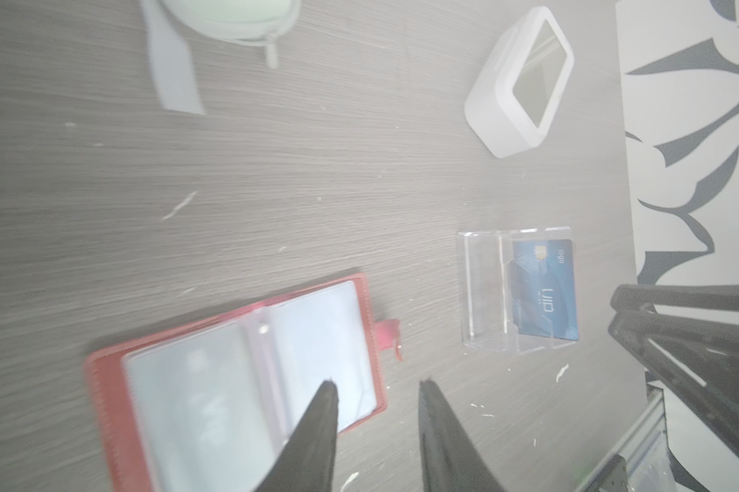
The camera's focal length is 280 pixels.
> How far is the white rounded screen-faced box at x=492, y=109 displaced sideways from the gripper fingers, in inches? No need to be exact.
right by 4 in
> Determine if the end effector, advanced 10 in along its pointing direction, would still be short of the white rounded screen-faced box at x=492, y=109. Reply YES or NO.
NO
